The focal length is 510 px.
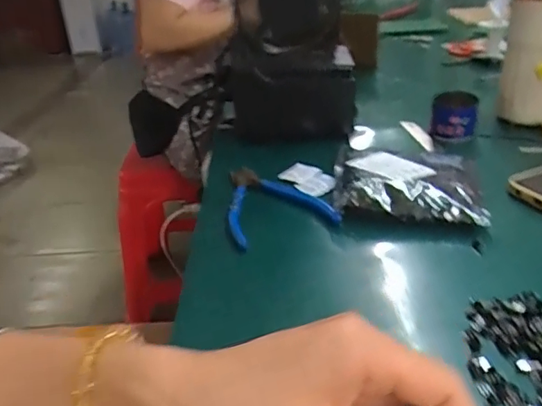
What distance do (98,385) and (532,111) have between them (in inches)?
22.56

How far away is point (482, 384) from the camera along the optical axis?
29.2cm

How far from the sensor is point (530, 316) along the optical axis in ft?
1.082

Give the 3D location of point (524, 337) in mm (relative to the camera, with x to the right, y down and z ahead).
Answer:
(157, 83, 316)

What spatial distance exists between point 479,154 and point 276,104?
0.245 meters

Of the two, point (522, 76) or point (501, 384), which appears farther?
point (522, 76)

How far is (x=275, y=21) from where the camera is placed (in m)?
0.641

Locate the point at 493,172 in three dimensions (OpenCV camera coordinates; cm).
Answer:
(24.9, -3.5, 57.3)

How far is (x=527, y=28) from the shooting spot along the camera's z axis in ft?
1.881

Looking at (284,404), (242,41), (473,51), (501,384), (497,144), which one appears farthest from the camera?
(473,51)

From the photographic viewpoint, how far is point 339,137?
0.594 m

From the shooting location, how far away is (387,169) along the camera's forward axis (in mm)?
494

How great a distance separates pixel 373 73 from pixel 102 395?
30.22 inches

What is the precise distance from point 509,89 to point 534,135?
0.062 m

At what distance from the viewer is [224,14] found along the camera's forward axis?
1.085 metres

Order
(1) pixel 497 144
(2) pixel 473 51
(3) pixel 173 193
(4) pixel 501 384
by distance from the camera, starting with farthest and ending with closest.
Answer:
(3) pixel 173 193 → (2) pixel 473 51 → (1) pixel 497 144 → (4) pixel 501 384

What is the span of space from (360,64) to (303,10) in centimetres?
21.4

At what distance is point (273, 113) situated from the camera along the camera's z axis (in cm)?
64.2

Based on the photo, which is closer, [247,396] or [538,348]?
[247,396]

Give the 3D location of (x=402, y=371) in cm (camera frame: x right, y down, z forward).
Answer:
(4.7, 6.0, 18.3)

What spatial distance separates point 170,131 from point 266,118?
592 millimetres

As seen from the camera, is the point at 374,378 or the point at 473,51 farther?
the point at 473,51

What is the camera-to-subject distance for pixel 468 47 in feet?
3.373
